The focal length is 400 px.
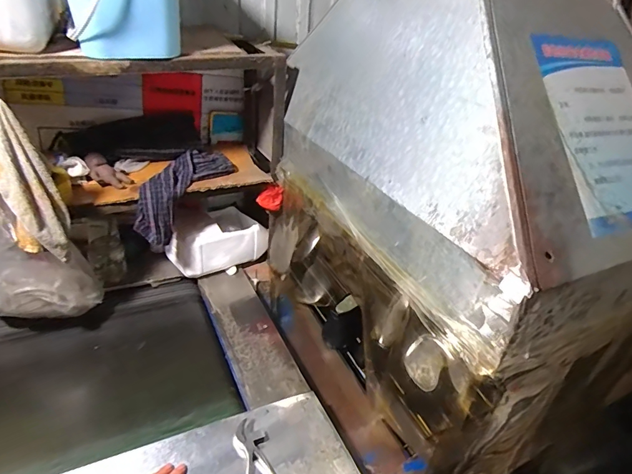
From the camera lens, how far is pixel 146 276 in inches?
42.58

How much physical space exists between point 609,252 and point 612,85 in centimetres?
27.5

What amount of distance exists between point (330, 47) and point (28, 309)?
836mm

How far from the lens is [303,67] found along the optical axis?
951 mm

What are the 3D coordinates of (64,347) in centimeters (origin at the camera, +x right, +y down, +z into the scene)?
(-54.9, 24.1, 87.6)

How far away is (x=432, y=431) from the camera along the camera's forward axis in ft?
2.911

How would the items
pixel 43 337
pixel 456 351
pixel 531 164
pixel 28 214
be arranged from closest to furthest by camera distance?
pixel 531 164 < pixel 456 351 < pixel 28 214 < pixel 43 337

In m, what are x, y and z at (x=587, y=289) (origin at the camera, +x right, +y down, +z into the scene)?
(0.352, 0.068, 0.525)

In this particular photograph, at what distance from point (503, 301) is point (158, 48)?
2.660ft

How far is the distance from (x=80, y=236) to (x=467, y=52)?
3.494 feet

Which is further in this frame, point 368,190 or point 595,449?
point 595,449

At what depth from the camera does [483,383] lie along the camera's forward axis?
571 millimetres

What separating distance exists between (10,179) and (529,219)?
0.819m

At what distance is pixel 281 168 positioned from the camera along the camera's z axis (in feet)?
3.323

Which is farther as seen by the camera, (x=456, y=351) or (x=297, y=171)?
(x=297, y=171)

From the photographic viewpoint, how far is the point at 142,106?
1.028 metres

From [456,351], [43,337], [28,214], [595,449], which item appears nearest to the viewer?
[456,351]

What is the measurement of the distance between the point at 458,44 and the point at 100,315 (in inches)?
37.34

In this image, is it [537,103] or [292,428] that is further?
[292,428]

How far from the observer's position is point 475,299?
0.545 metres

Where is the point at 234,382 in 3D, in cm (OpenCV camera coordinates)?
(-16.8, 29.7, 82.4)

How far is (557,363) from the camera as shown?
1.938 feet

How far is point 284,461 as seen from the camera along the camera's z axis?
686mm
